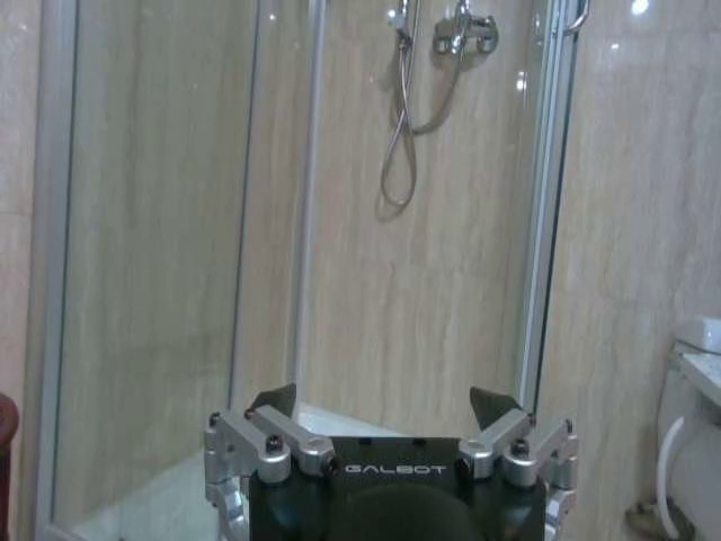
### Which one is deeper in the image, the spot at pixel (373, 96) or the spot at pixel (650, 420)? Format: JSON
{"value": "spot at pixel (373, 96)"}

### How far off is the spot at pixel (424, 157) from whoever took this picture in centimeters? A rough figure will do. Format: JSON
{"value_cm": 127}

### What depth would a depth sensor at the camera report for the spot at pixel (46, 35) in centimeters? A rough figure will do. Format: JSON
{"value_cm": 59}

